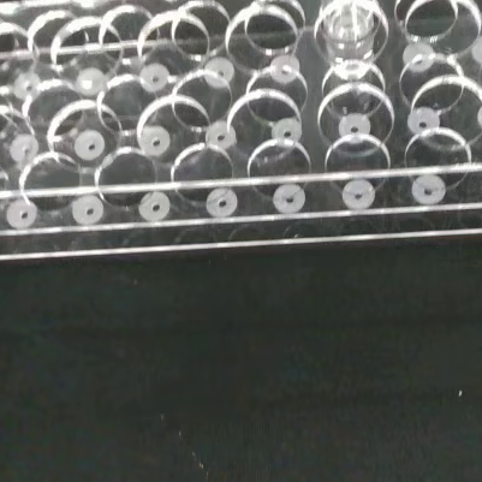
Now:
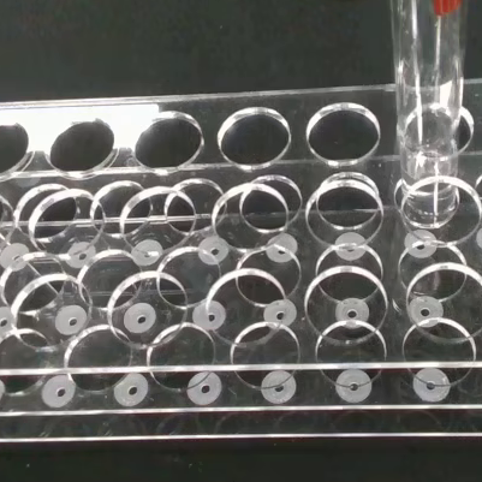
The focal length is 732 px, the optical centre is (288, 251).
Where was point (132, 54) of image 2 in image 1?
out of view
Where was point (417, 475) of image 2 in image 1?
[345, 271]
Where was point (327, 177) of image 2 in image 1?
[248, 0]
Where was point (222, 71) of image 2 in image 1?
out of view
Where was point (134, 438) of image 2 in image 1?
[95, 252]
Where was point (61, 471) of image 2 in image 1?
[34, 283]
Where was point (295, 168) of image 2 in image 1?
out of view
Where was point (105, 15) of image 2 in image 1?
out of view
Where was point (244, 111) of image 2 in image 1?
out of view
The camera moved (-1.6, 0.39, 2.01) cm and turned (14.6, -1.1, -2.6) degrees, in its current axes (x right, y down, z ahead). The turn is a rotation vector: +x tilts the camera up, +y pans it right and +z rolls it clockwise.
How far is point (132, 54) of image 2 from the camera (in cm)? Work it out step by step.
Match in image 1: out of view, so can't triangulate
Depth by eye ≈ 30.8 cm
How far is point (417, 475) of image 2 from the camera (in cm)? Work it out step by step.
Match in image 1: (345, 271)
Lens distortion: small
Corrected for the turn = (345, 271) rotated by (-14.6, 1.1, 2.6) degrees = (356, 466)
Disparity in x = 356 - 417 = -61 px
Pixels from centre = 356 - 288 = 68 px
Depth = (focal length · move right - pixels from centre · move ahead) / disparity = (732 · (-1.6) - 68 · 2.01) / (-61) = (-1171.2 - 136.68) / (-61) = -1307.88 / (-61) = 21.4 cm
